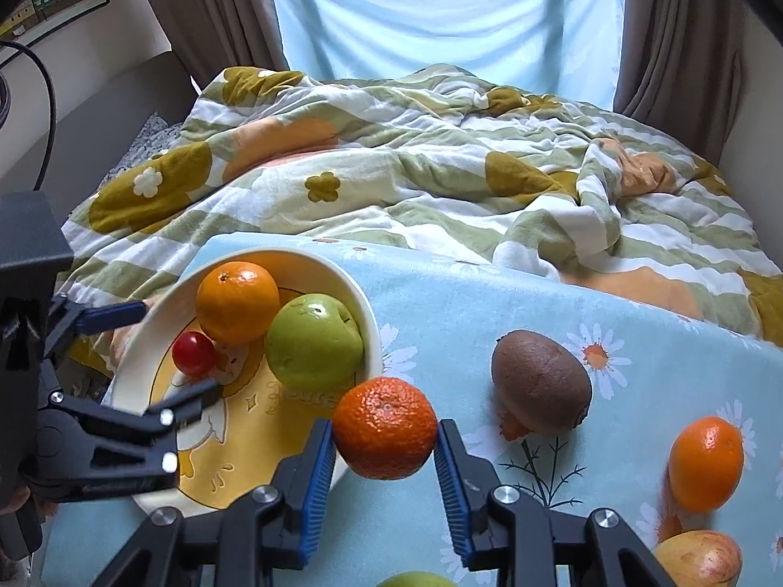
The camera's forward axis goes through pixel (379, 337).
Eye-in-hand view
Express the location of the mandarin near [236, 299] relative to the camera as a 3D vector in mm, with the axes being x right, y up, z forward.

-88, 27, 194

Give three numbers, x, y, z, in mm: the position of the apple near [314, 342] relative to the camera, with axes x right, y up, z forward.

-34, 1, 168

